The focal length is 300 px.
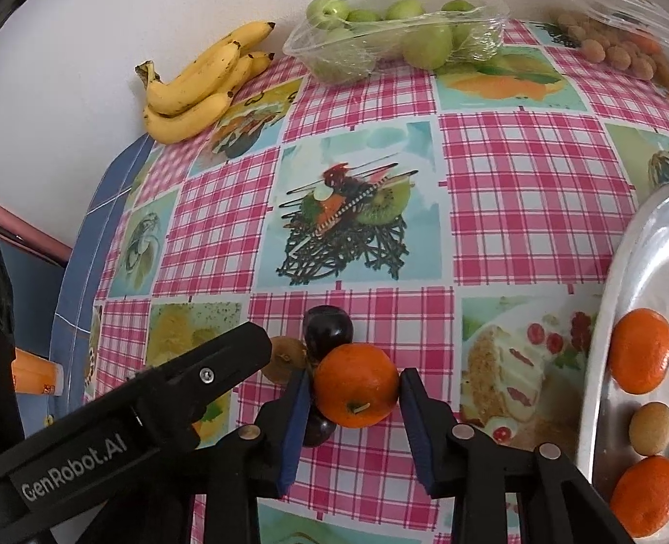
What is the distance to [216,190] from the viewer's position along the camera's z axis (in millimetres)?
248

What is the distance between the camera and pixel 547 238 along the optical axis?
0.126 m

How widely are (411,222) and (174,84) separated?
362mm

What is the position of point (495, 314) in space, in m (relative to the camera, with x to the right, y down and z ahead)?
(0.076, 0.019, 0.126)

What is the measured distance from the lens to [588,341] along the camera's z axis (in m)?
0.100

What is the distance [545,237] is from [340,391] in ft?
0.419

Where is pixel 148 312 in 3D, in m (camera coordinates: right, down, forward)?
(-0.172, 0.033, 0.234)

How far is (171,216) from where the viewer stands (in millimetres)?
270

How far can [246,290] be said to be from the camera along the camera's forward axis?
0.630 feet

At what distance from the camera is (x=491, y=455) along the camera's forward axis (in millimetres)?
60

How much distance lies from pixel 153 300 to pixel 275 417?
21.1 cm

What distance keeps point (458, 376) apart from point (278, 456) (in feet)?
0.299

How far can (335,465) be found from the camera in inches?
5.08

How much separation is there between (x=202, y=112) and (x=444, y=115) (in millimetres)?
272

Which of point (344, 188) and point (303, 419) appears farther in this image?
point (344, 188)

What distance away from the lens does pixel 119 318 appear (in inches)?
10.21

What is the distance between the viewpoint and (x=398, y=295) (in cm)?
14.9

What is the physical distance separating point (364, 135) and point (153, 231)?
9.38 inches

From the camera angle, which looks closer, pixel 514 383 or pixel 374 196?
pixel 514 383

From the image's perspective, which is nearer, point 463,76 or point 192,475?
point 192,475

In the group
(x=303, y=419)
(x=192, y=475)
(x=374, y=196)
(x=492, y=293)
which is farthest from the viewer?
(x=374, y=196)

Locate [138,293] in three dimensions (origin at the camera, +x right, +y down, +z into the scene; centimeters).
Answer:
(-19.7, 1.6, 25.2)

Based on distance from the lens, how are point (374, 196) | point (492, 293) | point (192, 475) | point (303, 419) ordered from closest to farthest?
point (192, 475), point (303, 419), point (492, 293), point (374, 196)
